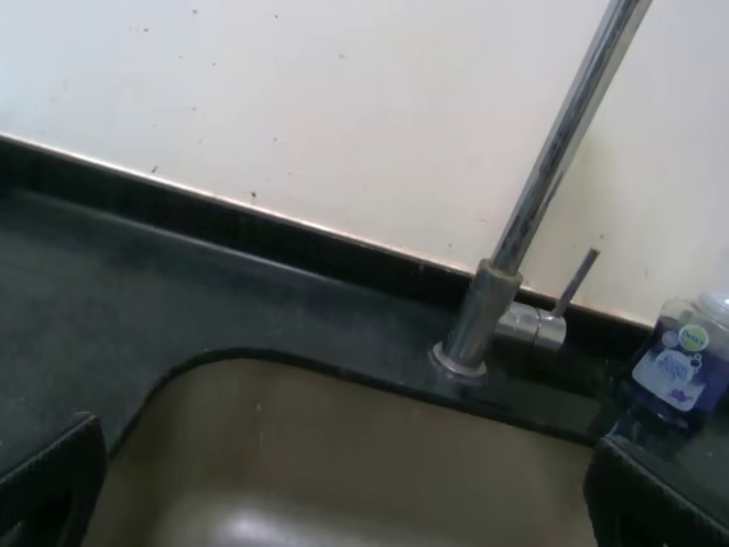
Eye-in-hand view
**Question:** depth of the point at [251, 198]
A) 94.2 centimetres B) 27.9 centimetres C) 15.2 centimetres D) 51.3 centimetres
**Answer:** D

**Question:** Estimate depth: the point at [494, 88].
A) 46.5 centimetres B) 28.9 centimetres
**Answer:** A

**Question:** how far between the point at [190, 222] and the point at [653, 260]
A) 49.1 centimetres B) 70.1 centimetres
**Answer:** A

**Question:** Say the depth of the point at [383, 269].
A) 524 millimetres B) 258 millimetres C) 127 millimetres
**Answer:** A

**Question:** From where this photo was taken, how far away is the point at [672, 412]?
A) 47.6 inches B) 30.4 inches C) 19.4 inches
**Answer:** C

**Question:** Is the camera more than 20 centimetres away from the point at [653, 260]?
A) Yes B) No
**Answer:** A

